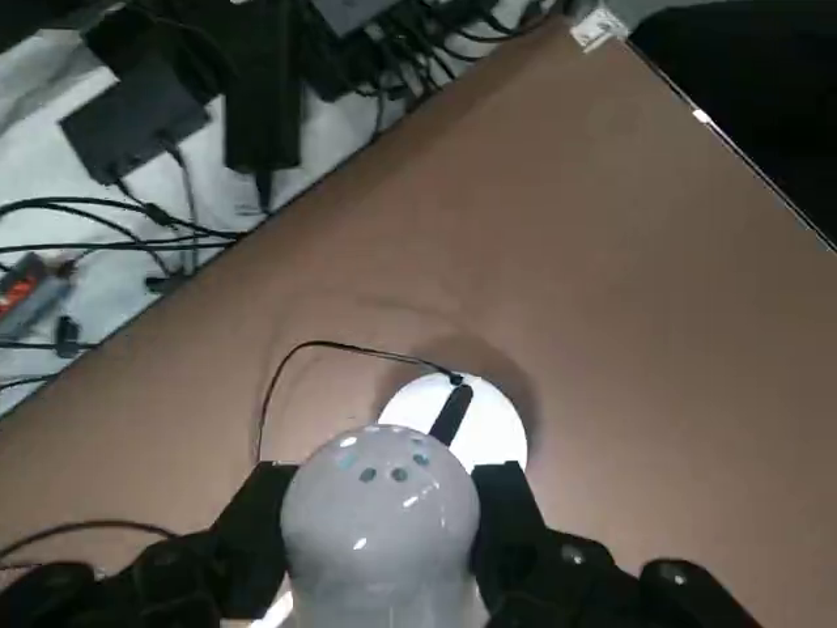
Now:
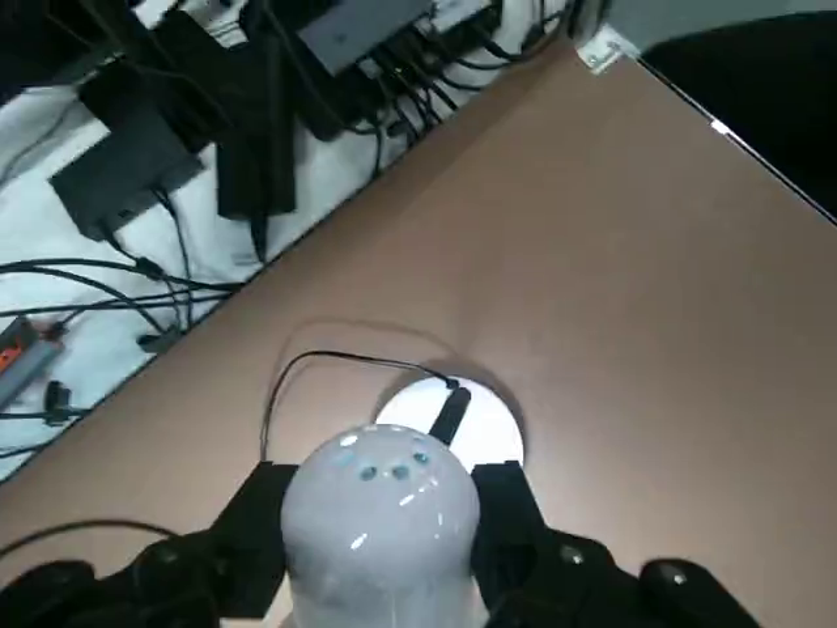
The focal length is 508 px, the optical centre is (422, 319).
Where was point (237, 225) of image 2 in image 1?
[242, 177]
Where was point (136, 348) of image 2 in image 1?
[144, 289]
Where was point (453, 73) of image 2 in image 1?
[453, 43]
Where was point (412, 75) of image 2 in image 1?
[414, 42]
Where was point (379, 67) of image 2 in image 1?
[384, 32]
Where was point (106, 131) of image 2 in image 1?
[114, 78]
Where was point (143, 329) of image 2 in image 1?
[151, 270]
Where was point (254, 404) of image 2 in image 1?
[254, 345]
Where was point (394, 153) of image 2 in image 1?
[393, 117]
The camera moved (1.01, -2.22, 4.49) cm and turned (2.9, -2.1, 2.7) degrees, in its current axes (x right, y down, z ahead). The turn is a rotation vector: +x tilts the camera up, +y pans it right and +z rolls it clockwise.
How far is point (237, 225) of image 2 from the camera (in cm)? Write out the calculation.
Match in image 1: (242, 177)
Lens distortion: small
Corrected for the turn = (242, 177) rotated by (-2.9, 2.1, -2.7) degrees = (259, 214)
Parallax in x = 259 − 237 = 22 px
Pixels from centre = 259 − 422 = -163 px
Depth = (focal length × move right − pixels from centre × move ahead) ÷ parallax = (508 × 1.01 − (-163) × 4.49) ÷ 22 = (513.08 − (-731.87)) ÷ 22 = 1244.95 ÷ 22 = 56.6 cm
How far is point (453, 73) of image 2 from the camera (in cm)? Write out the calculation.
Match in image 1: (453, 43)
Lens distortion: small
Corrected for the turn = (453, 43) rotated by (-2.9, 2.1, -2.7) degrees = (459, 73)
Parallax in x = 459 − 453 = 6 px, too small to triangulate
Depth ≈ 57.2 cm
